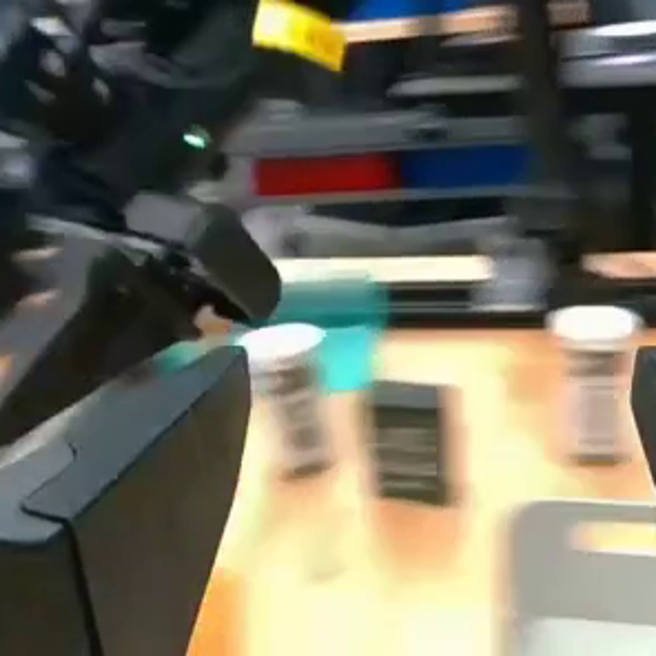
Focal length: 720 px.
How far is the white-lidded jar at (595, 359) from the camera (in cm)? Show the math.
Real span ≈ 11.0 cm
Edge pixels: (595, 306), (595, 459)
Span in pixels = 459 - 306 = 153 px
Distance from the camera = focal length · real span / span in pixels = 720 · 11.0 / 153 = 51.8 cm
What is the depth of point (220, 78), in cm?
29.4
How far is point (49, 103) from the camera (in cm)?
24.4
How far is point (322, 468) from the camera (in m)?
0.538
